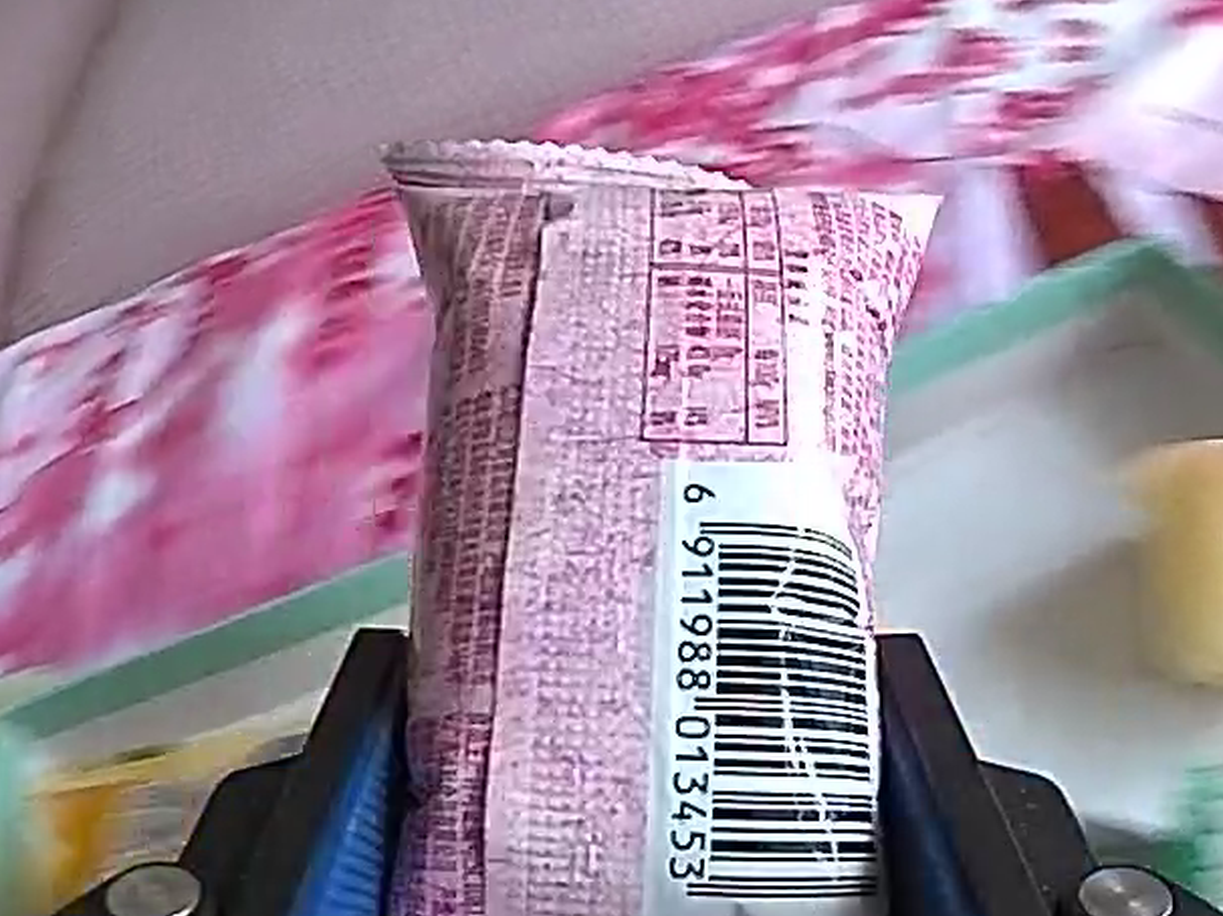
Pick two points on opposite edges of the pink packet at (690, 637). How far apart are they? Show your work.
True size ~ 3.9 cm
Edge pixels: (414, 634), (869, 639)
Size in pixels = sqrt((869 - 414)**2 + (639 - 634)**2) = 455 px
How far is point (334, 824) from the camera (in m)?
0.087
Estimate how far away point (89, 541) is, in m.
0.328
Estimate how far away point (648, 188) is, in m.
0.125
